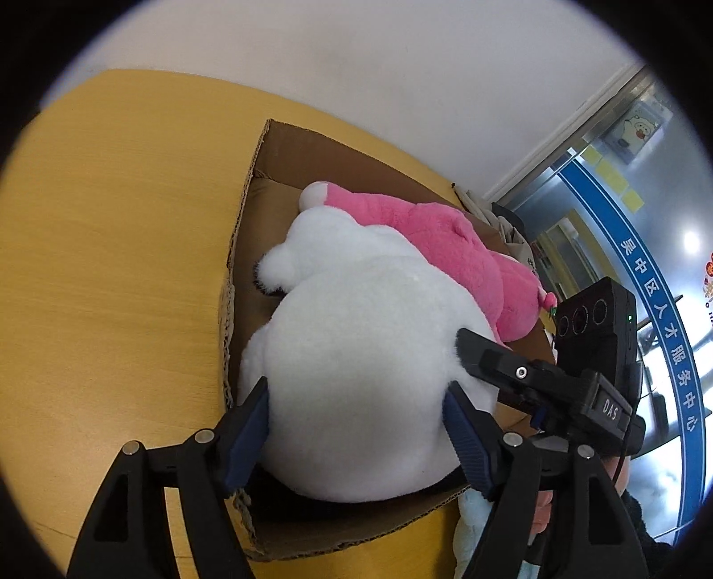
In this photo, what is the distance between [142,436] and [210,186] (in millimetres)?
255

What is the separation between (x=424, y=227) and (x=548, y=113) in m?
0.88

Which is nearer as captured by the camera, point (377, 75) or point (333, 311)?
point (333, 311)

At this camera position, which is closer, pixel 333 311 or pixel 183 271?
pixel 333 311

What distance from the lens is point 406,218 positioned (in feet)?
0.86

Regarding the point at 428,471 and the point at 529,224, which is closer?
the point at 428,471

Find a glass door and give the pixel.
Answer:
(646, 222)

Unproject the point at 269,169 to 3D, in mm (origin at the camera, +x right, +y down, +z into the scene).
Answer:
(-106, -164, 285)

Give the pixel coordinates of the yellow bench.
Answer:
(112, 222)

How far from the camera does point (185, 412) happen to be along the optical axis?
146 mm

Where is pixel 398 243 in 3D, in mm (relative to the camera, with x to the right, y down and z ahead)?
(22, -36, 149)

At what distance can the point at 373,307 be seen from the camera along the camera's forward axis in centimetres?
10.4

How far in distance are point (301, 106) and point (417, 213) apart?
0.52m

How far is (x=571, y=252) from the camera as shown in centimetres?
74.9

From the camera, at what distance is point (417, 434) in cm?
9.5

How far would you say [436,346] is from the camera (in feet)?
0.34

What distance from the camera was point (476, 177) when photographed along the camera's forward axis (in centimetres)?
84.4

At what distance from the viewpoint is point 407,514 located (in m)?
0.11

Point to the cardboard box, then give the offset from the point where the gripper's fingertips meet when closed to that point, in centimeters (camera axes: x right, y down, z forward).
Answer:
(276,151), offset (-9.3, -21.2, 13.4)

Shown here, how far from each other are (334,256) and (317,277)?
23 millimetres
